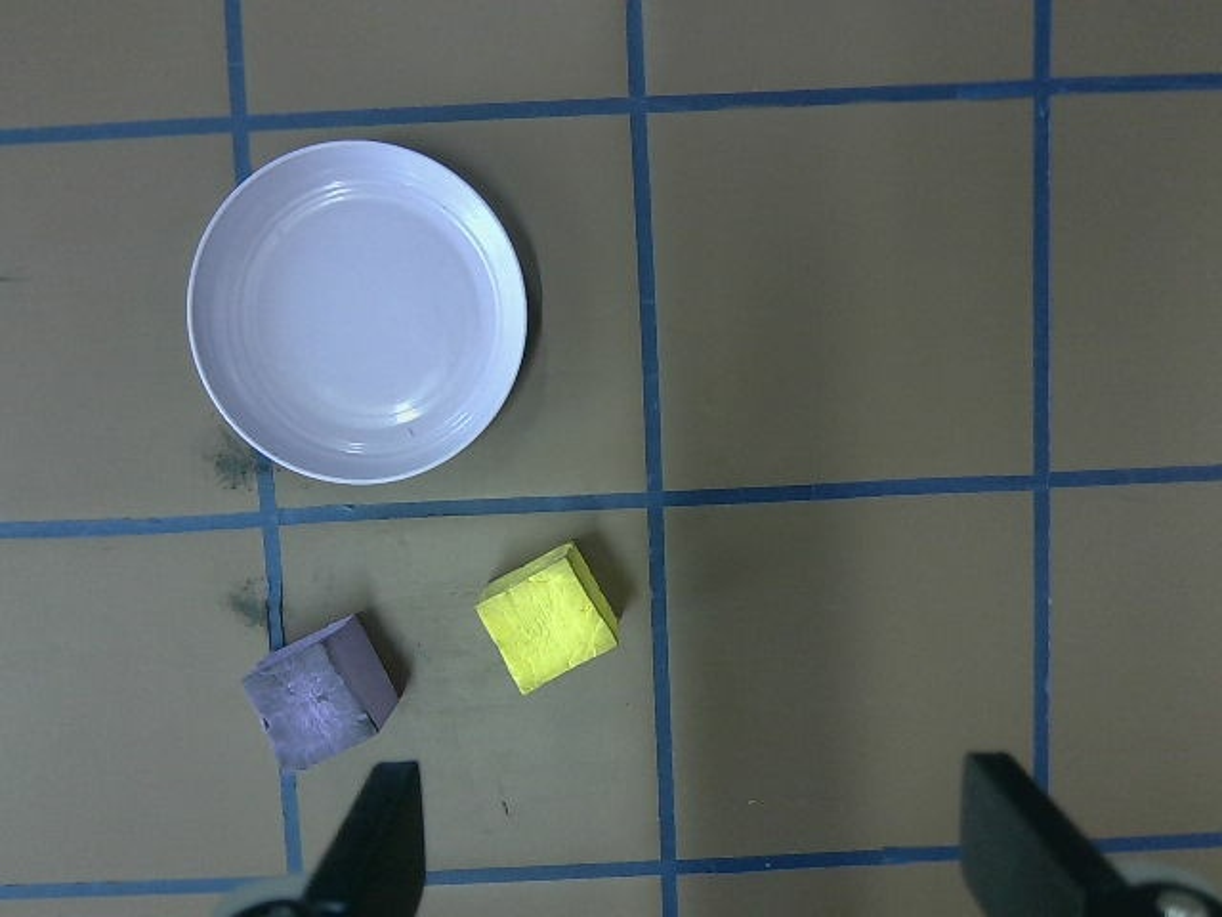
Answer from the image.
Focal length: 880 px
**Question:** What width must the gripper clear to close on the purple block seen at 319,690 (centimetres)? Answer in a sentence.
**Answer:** The real-world width of the purple block seen at 319,690 is close to 7.6 centimetres.

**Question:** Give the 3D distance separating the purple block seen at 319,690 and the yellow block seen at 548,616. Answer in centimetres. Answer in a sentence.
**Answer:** Measured in 3D, the distance from the purple block seen at 319,690 to the yellow block seen at 548,616 is 13.6 centimetres.

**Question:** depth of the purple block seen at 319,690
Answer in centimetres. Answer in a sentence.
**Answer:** In camera coordinates, the purple block seen at 319,690 has a depth of 49.8 centimetres.

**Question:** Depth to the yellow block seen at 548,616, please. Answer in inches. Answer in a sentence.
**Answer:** The camera is separated from the yellow block seen at 548,616 by 19.5 inches.

